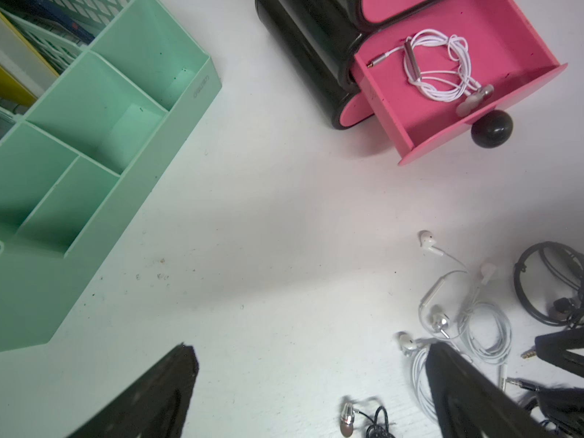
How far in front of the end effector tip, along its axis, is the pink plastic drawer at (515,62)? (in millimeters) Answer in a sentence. Ignoring sideways offset, the pink plastic drawer at (515,62) is ahead of the fingertips along the approach axis by 221 millimeters.
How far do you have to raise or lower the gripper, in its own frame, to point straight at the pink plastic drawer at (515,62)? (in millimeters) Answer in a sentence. According to the wrist camera, the pink plastic drawer at (515,62) sits relative to the claw's center line at 105 millimeters up.
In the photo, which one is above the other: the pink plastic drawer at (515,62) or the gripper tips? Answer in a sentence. The pink plastic drawer at (515,62) appears above the gripper tips in the photo.
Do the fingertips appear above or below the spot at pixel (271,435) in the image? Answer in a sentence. The fingertips appear above the spot at pixel (271,435) in the image.
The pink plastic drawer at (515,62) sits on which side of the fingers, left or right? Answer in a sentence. The pink plastic drawer at (515,62) is positioned to the gripper's right.
